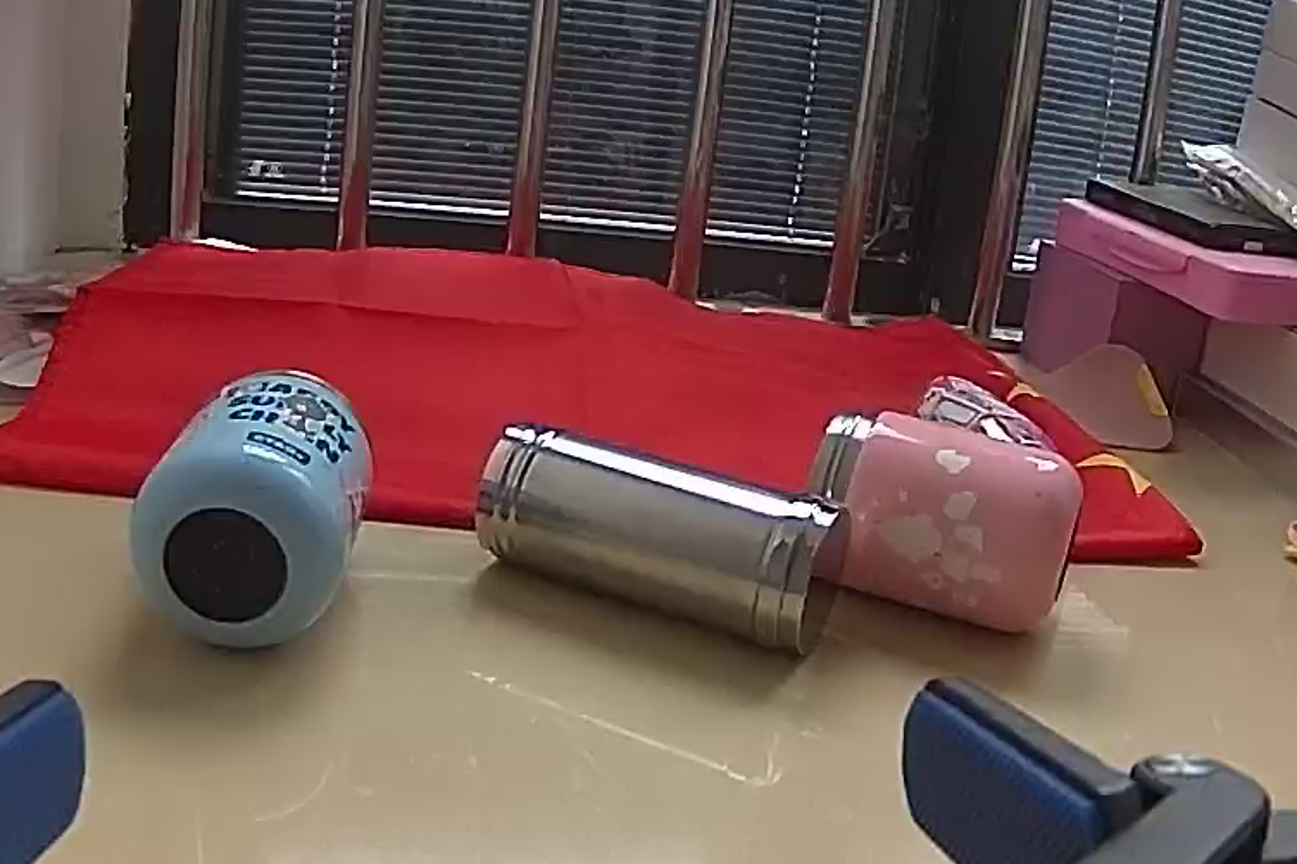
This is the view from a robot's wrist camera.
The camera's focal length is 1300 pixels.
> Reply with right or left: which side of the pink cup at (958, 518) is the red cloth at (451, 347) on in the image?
Left
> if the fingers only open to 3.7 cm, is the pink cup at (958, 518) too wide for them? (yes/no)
Yes
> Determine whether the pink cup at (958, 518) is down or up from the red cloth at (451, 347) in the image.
Down
